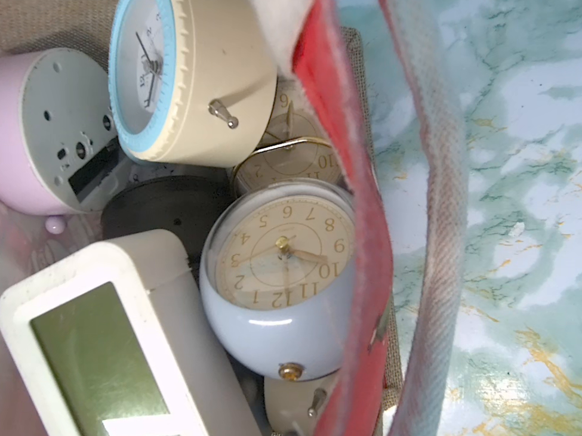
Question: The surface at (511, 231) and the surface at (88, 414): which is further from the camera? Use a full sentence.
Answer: Between the surface at (88, 414) and the surface at (511, 231), the one that lies farther from the camera is the surface at (511, 231).

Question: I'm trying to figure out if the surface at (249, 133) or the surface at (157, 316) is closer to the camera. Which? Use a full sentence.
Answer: In this photo, of the surface at (249, 133) and the surface at (157, 316), the one closer to the camera is the surface at (157, 316).

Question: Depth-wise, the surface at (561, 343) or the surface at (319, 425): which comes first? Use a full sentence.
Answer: Between the surface at (561, 343) and the surface at (319, 425), the lens is nearest to the surface at (319, 425).

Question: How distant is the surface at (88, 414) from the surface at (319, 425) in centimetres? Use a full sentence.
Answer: The real-world distance between the surface at (319, 425) and the surface at (88, 414) is approximately 12.5 cm.

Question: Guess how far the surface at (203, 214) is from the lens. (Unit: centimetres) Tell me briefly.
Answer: The surface at (203, 214) sits 21.9 cm from the camera.

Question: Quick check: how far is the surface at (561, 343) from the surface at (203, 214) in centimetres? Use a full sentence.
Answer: A string stretched from the surface at (561, 343) to the surface at (203, 214) would measure 24.3 cm.

